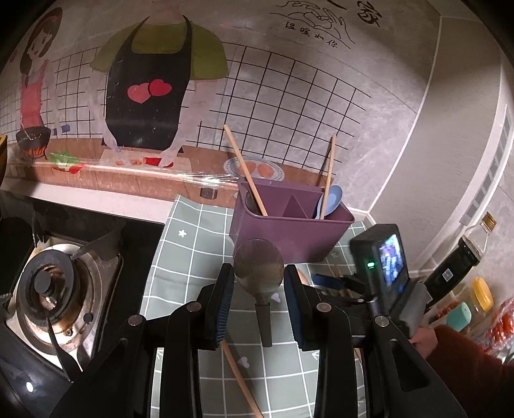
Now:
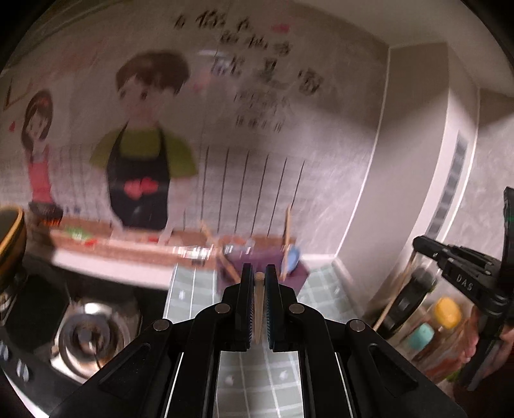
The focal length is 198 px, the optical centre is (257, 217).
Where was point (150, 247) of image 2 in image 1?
[148, 170]
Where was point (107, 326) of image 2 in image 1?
[71, 268]
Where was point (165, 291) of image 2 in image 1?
[161, 226]
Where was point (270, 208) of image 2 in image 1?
[309, 135]
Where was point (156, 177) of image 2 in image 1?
[171, 79]
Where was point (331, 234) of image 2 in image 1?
[369, 185]
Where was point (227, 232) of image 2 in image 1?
[252, 157]
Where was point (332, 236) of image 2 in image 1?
[369, 187]
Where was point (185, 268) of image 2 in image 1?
[190, 200]
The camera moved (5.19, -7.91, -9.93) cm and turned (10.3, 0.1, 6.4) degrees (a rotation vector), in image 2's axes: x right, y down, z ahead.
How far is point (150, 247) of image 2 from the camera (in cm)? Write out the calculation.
Match in image 1: (148, 170)
Lens distortion: too large to triangulate
Depth by eye ≈ 44.8 cm
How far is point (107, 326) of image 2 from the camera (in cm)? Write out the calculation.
Match in image 1: (71, 268)
Lens distortion: too large to triangulate
Depth by eye ≈ 24.3 cm
